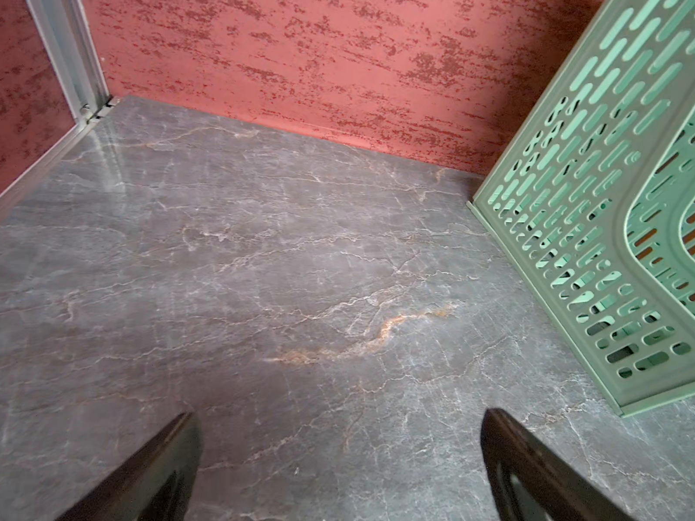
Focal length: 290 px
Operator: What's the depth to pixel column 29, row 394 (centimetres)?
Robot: Roughly 15.9 centimetres from the viewpoint.
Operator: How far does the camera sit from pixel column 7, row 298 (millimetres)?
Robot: Looks like 185 millimetres.
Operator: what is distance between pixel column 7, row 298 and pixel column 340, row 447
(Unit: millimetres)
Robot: Approximately 233 millimetres.
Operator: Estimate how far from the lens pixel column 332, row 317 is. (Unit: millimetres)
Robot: 240 millimetres, roughly.
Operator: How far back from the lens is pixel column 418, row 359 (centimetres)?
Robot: The camera is 23.6 centimetres from pixel column 418, row 359.
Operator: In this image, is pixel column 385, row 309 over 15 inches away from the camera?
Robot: no
